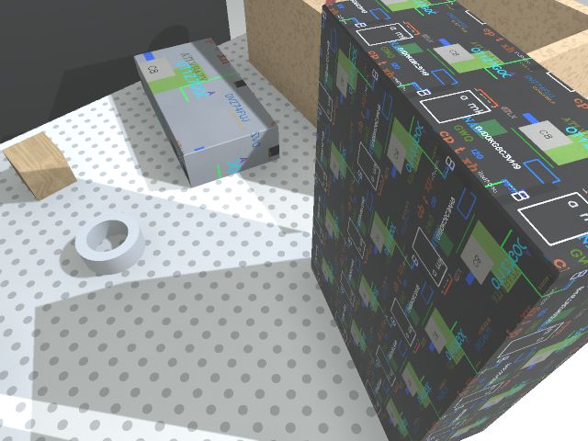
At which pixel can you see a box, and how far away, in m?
(207, 111), 0.413 m

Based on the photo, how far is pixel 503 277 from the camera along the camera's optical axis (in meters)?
0.120

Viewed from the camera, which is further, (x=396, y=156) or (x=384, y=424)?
(x=384, y=424)

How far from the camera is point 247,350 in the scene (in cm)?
30.4

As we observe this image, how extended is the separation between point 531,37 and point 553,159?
359 mm

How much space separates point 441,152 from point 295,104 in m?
0.365

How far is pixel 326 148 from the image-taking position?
0.235m

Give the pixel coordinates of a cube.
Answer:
(39, 165)

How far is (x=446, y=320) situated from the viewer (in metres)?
0.157

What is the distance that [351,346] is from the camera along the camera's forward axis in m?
0.292

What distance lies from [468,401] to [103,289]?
269mm

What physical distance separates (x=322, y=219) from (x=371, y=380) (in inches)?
4.08

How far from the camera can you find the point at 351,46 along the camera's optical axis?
0.174m

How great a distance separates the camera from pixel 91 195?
40.0cm

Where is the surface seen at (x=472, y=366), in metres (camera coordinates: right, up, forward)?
(0.060, -0.049, 0.148)

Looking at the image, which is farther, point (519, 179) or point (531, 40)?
point (531, 40)

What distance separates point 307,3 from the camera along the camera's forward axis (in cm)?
38.0

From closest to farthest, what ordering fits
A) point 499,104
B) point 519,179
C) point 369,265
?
point 519,179 → point 499,104 → point 369,265

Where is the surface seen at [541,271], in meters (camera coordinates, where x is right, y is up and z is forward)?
(0.060, -0.012, 0.106)
